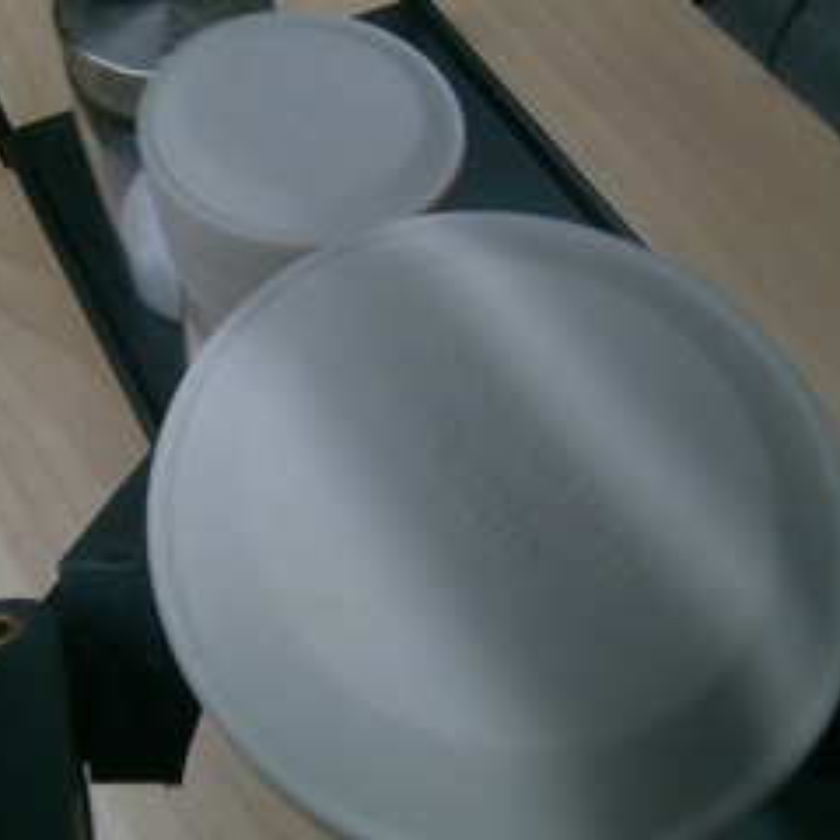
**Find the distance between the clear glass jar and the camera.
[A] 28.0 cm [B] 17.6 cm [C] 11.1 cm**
[B] 17.6 cm

